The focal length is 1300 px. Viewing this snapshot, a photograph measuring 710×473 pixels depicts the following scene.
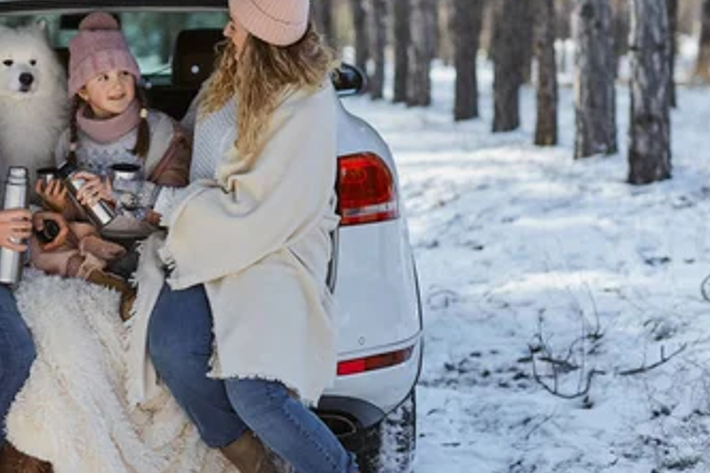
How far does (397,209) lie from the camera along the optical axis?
13.5 ft

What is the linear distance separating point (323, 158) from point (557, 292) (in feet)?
11.9

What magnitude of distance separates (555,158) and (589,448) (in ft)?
25.0

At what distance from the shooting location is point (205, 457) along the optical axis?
388cm

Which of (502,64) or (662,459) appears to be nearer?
(662,459)

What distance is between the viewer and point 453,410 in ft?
18.2

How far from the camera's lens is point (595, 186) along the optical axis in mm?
9982

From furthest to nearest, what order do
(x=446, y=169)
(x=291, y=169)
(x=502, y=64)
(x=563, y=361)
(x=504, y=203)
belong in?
(x=502, y=64) > (x=446, y=169) > (x=504, y=203) > (x=563, y=361) > (x=291, y=169)

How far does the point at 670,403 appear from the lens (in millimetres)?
5280

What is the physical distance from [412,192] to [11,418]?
797 centimetres

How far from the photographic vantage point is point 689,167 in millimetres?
10339

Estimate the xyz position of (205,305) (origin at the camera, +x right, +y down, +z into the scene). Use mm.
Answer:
(-433, 201, 3744)

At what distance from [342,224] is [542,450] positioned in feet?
5.03

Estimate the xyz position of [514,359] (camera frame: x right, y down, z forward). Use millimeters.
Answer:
(750, 576, 6187)

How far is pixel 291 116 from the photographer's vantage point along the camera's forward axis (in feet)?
12.2

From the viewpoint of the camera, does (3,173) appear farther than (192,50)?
No

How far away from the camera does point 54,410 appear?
370cm

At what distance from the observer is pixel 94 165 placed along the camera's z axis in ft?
13.0

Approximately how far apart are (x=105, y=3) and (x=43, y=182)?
51.6 inches

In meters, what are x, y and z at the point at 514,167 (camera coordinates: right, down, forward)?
(1.45, -0.63, 11.93)

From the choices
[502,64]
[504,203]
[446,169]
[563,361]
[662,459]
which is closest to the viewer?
[662,459]

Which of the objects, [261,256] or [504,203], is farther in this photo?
[504,203]

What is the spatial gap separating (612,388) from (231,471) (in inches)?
87.1
